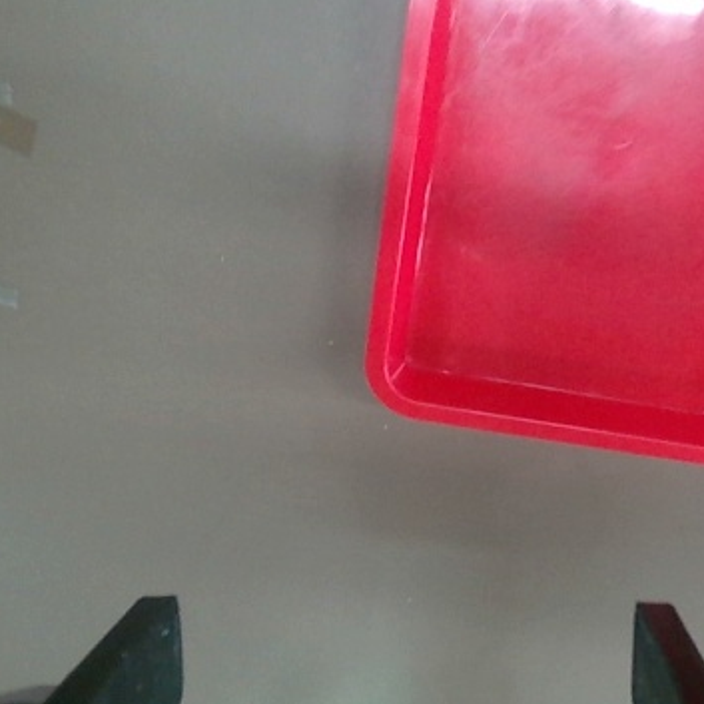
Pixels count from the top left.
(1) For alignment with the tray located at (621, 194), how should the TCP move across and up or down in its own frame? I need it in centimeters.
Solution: Right 10.9 centimeters, up 11.1 centimeters
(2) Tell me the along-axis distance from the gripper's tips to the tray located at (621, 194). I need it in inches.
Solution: 12.8 inches
